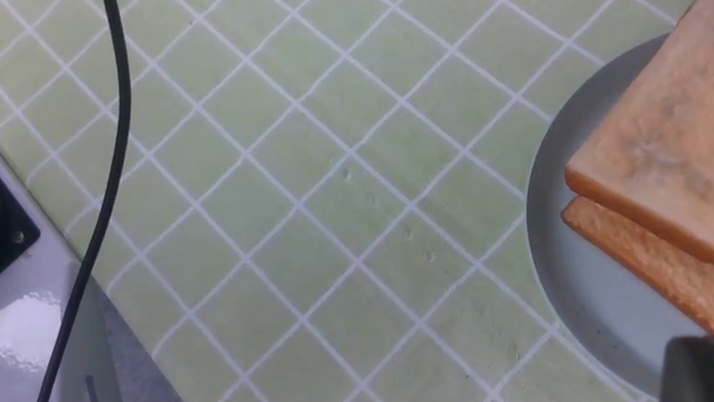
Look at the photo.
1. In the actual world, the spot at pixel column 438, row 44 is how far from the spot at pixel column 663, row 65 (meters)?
approximately 0.133 m
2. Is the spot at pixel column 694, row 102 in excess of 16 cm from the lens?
yep
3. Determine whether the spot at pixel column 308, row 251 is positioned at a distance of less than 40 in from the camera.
yep
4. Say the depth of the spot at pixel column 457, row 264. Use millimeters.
approximately 415 mm
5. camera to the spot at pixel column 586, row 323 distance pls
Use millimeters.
approximately 378 mm
